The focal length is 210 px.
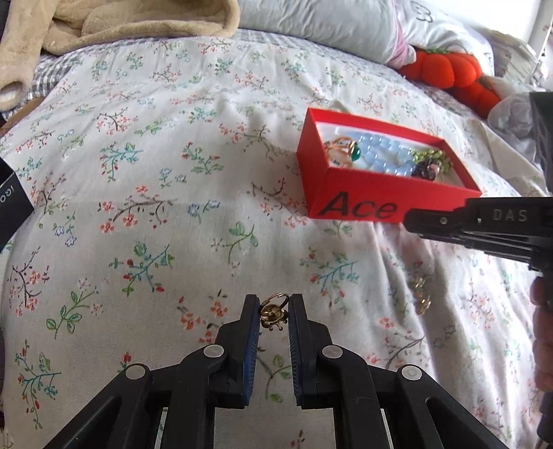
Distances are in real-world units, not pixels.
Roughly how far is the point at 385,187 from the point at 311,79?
322 millimetres

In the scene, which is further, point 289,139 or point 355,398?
point 289,139

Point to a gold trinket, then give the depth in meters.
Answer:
[420,293], 0.186 meters

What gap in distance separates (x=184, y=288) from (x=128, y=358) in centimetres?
5.6

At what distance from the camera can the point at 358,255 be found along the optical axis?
197mm

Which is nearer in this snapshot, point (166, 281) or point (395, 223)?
point (166, 281)

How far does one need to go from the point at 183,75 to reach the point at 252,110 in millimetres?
196

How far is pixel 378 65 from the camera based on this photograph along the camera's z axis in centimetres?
61.0

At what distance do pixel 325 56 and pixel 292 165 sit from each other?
1.288 ft

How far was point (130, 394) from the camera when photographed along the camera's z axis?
53mm

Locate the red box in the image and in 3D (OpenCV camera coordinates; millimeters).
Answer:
(359, 203), at (67, -23, 200)

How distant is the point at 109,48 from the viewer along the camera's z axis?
1.129ft

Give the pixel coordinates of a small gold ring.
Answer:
(273, 312)

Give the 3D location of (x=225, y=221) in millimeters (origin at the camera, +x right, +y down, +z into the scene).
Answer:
(-38, -8, 182)

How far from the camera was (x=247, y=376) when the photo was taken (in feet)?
0.23

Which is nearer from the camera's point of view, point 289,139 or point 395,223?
point 395,223

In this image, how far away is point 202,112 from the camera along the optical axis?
270 millimetres

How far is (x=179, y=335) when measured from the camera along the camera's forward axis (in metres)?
0.13

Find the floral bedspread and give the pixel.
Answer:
[173,179]

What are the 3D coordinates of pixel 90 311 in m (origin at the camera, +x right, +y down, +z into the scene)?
(-0.113, 0.048, 0.119)

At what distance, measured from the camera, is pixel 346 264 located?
18.9 cm
